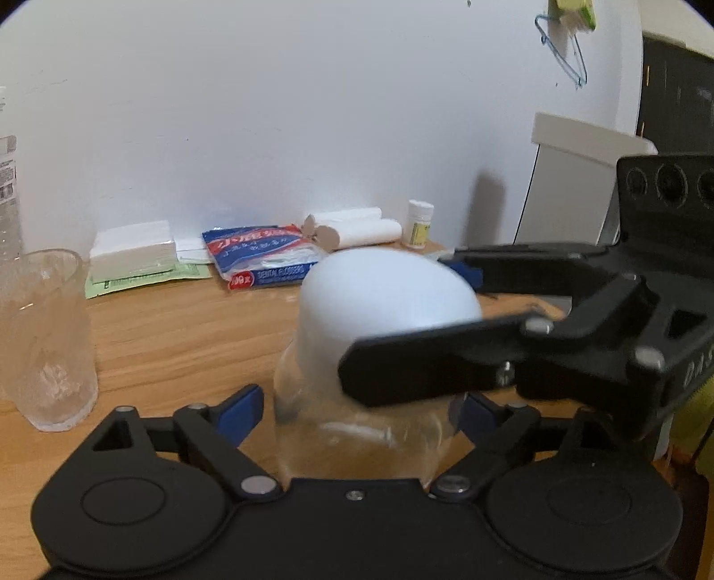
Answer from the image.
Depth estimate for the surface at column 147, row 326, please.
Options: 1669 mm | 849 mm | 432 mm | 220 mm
220 mm
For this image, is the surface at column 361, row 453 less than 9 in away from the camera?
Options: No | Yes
Yes
